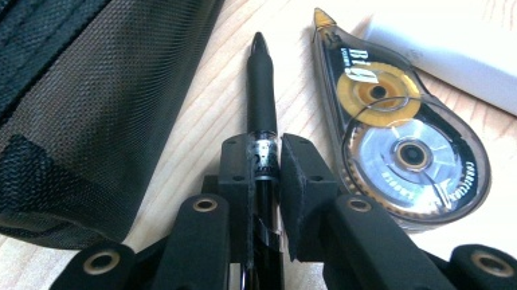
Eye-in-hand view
1. Were the pen at <262, 90> swapped with the tape roller at <402, 138>, would the pen at <262, 90> move toward the left side of the frame?
No
2. Using column numbers that increase to the right, is the column of the pen at <262, 90> the bigger number compared with the tape roller at <402, 138>?
No
3. After a quarter turn clockwise of the image, which of the tape roller at <402, 138> or the pen at <262, 90> lies closer to the right edge?
The pen
